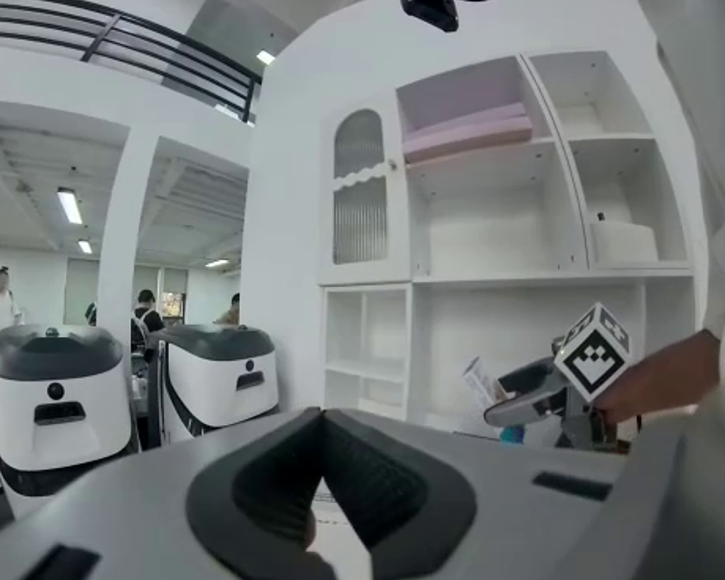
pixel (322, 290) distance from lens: 0.741 meters
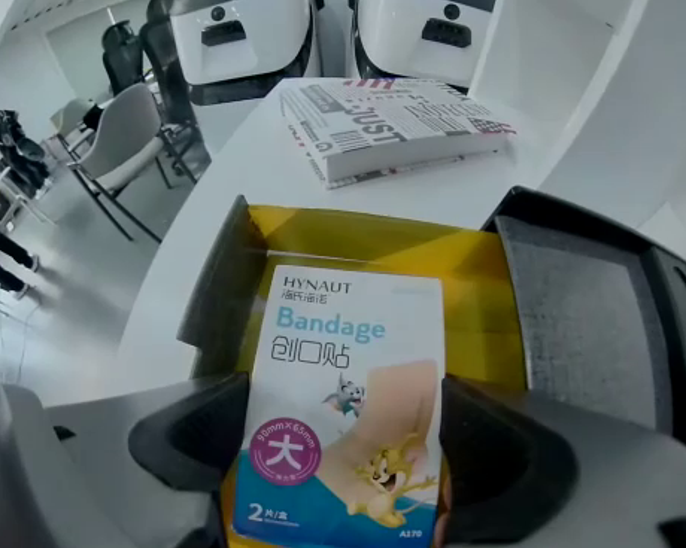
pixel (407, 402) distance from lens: 0.091 meters
